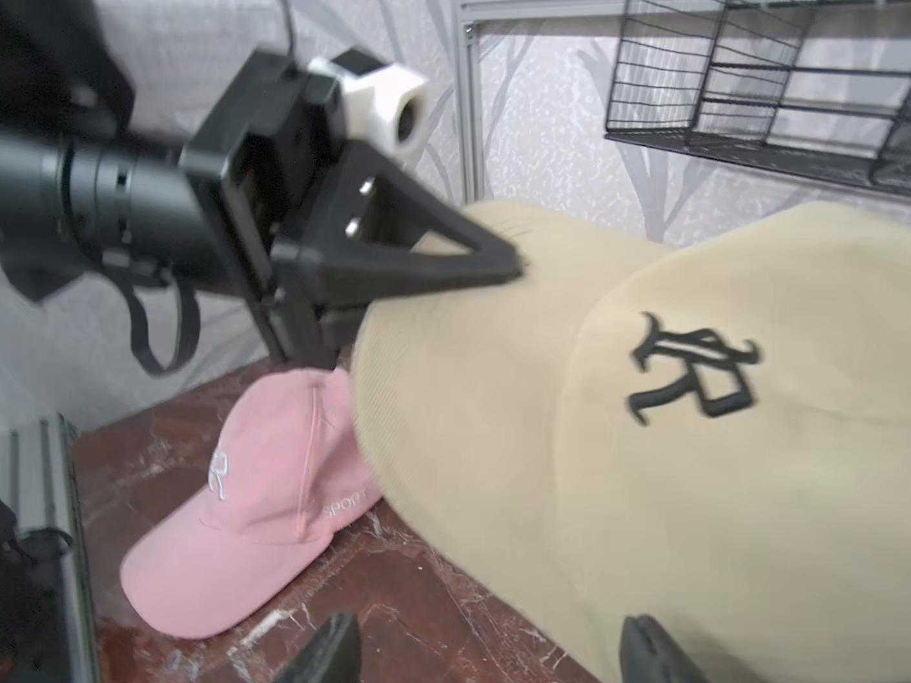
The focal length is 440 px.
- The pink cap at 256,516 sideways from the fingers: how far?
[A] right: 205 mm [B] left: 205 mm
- B
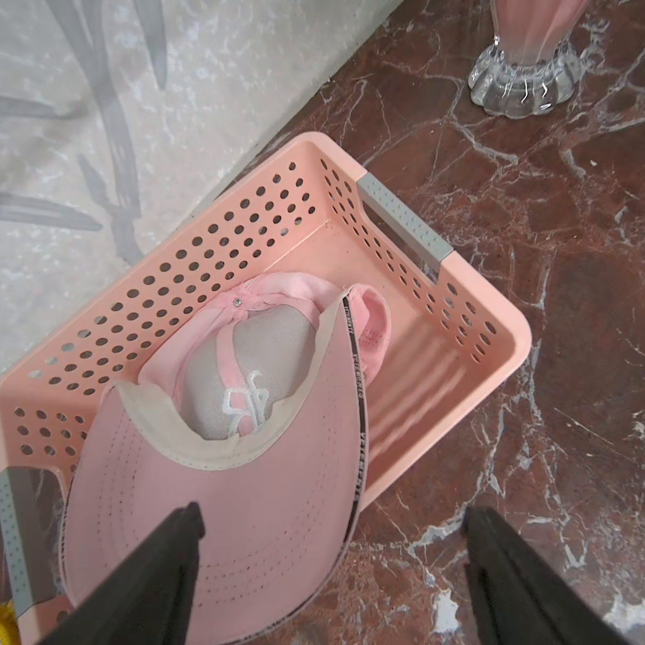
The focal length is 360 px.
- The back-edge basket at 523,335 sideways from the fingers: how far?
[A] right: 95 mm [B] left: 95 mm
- A
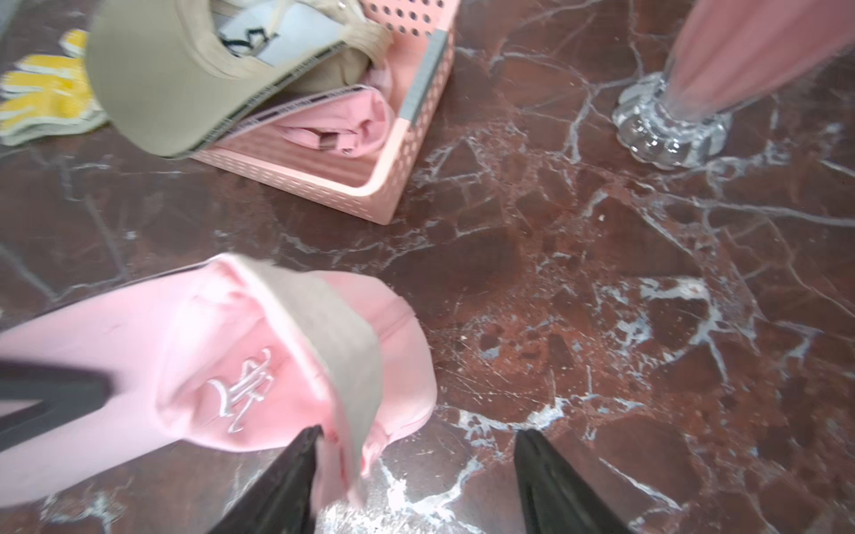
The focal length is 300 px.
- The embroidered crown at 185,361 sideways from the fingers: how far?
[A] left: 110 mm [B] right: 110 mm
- A
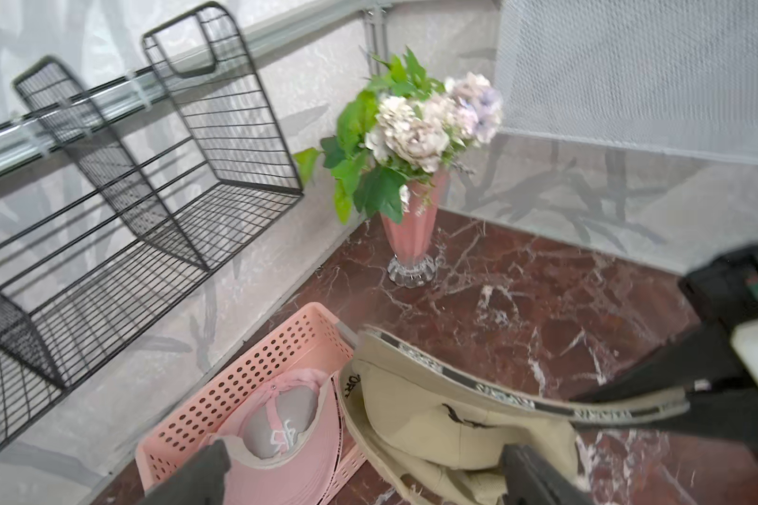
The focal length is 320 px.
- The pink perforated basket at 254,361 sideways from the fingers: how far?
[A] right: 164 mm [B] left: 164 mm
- B
